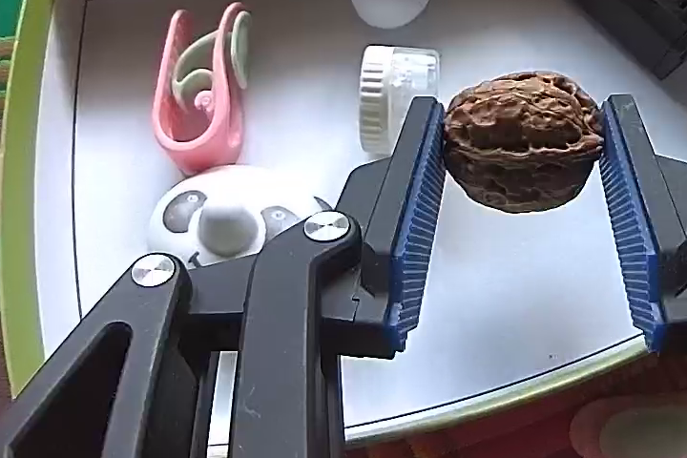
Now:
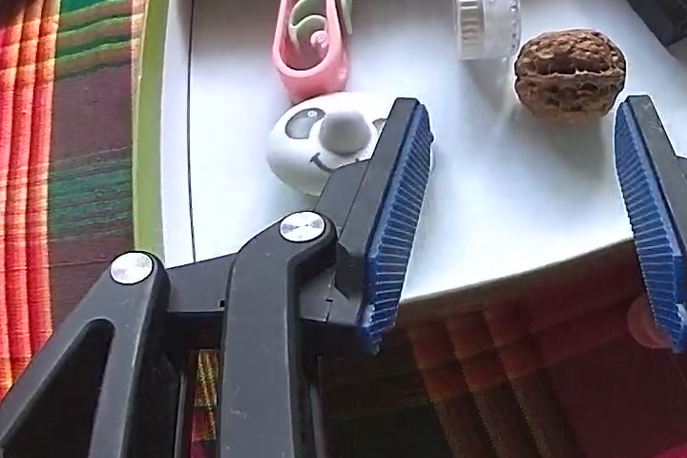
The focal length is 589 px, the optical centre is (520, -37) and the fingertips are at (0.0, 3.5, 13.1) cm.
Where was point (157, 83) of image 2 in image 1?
[29, 148]
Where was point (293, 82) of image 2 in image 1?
[176, 154]
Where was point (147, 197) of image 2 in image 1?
[16, 285]
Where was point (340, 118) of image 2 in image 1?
[217, 215]
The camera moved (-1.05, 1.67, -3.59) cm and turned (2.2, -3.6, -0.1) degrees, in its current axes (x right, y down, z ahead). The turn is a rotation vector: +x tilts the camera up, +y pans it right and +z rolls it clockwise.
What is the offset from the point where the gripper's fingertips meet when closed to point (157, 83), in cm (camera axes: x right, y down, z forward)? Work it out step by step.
Same point in image 1: (29, 148)
Lens distortion: too large to triangulate
Depth: about 14.3 cm
Right of the camera: about -10.4 cm
Down from the camera: about 3.4 cm
From the fingertips = (right, down, depth) - fingertips = (-10.4, 3.4, 14.3) - (0.0, 3.5, 13.1) = (-10.4, -0.1, 1.2) cm
Between the fingers? no
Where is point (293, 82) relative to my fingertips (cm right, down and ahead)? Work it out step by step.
Same point in image 1: (176, 154)
Lens distortion: too large to triangulate
Depth: about 16.0 cm
Right of the camera: about -6.6 cm
Down from the camera: about 3.4 cm
From the fingertips = (right, down, depth) - fingertips = (-6.6, 3.4, 16.0) - (0.0, 3.5, 13.1) = (-6.6, -0.1, 2.9) cm
Between the fingers? no
